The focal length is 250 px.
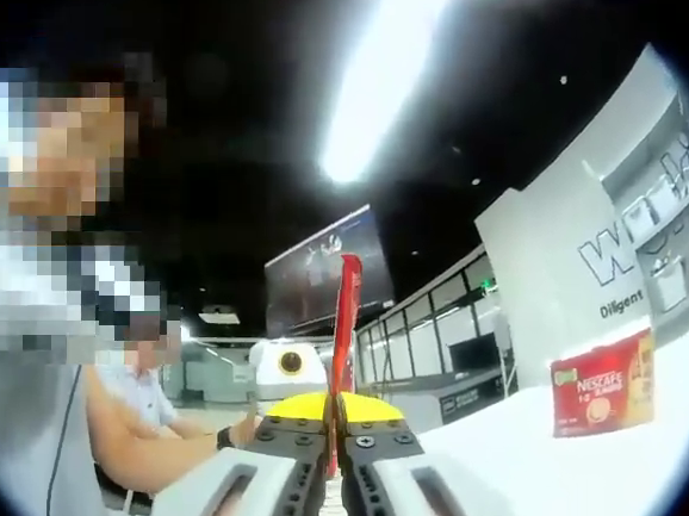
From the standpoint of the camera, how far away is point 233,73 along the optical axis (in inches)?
50.86

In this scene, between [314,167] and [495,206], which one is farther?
[495,206]

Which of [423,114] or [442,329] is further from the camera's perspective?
[442,329]

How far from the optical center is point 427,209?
2.77 m

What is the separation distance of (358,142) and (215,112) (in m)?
1.15

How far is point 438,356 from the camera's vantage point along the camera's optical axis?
420.7cm

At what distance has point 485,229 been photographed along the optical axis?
274.3 centimetres

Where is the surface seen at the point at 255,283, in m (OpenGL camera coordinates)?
(-1.376, -0.381, -3.734)

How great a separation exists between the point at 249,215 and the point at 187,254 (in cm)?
120.6

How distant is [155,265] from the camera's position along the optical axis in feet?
9.74

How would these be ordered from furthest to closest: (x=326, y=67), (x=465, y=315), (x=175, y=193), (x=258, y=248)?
(x=465, y=315) > (x=258, y=248) > (x=175, y=193) > (x=326, y=67)

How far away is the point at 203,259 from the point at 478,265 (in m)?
4.09

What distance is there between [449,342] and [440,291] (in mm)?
970

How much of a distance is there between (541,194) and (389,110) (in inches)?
75.31

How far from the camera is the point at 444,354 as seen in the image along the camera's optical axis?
13.353 ft

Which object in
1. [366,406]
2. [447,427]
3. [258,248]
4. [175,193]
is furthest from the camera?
[258,248]

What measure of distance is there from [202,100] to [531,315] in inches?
138.64

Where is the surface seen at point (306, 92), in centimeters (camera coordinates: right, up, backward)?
(-25.7, 121.7, -154.0)

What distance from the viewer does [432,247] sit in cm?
347.7

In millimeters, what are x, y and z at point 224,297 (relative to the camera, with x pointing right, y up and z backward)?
(-2093, -671, -4027)

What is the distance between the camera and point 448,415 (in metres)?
1.79

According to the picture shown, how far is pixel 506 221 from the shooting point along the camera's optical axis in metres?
2.46
